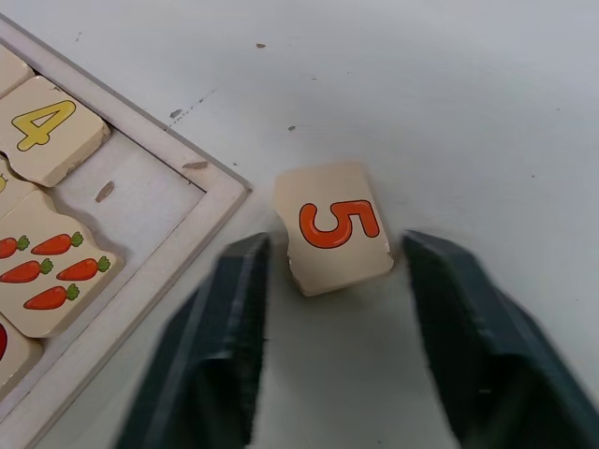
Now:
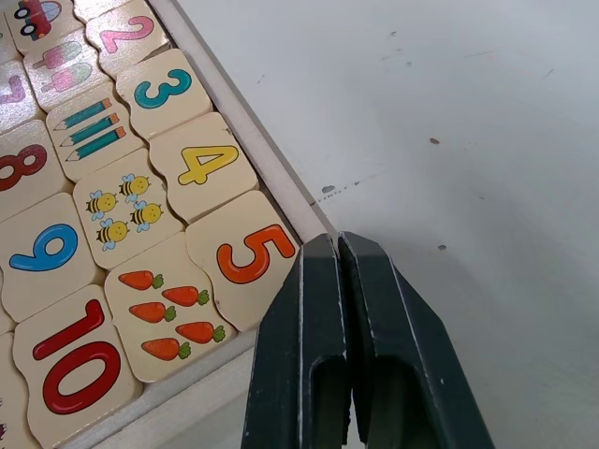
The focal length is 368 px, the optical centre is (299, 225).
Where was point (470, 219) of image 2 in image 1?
[306, 99]
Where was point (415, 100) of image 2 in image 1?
[232, 19]
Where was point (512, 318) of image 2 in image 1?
[361, 162]
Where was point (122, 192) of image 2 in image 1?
out of view
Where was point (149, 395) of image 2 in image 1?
[50, 351]
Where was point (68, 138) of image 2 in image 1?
out of view
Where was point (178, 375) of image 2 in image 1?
[74, 319]
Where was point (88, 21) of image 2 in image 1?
out of view
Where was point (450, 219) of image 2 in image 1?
[290, 104]
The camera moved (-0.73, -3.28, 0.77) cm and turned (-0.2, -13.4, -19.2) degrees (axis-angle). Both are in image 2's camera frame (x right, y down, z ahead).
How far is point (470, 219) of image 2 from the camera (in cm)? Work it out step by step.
Match in image 1: (306, 99)
Lens distortion: small
With the camera's turn undone = (306, 99) rotated by (0.2, 13.4, 19.2) degrees = (437, 116)
Shift in y = 116 − 219 = -103 px
Pixels from centre = 116 − 225 = -109 px
Depth = (focal length × move down − pixels from centre × move ahead) ÷ shift = (368 × (-3.28) − (-109) × 0.77) ÷ (-103) = (-1207.04 − (-83.93)) ÷ (-103) = -1123.11 ÷ (-103) = 10.9 cm
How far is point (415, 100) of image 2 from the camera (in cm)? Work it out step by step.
Match in image 1: (232, 19)
Lens distortion: small
With the camera's turn undone = (232, 19) rotated by (0.2, 13.4, 19.2) degrees = (389, 20)
Shift in y = 20 − 100 = -80 px
Pixels from centre = 20 − 225 = -205 px
Depth = (focal length × move down − pixels from centre × move ahead) ÷ shift = (368 × (-3.28) − (-205) × 0.77) ÷ (-80) = (-1207.04 − (-157.85)) ÷ (-80) = -1049.19 ÷ (-80) = 13.1 cm
